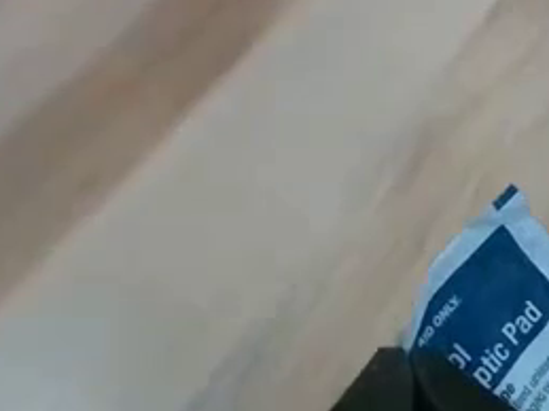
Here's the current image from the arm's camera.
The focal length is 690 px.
### i need the depth for the blue panel located at <499, 304>
[inches]
About 4.3 inches

### what depth is the surface at <217, 335> at
[inches]
About 5.9 inches

### Compute the depth difference, the surface at <217, 109> minus the surface at <104, 291>. [inches]
About 1.0 inches

### The surface at <155, 102> vs the surface at <522, 369>, which is nearer the lens?
The surface at <522, 369>

### distance camera the surface at <539, 92>
[inches]
About 7.7 inches

### Distance from camera to the surface at <376, 117>: does it exceed 11 inches? Write 1 for yes and 0 for no.
0

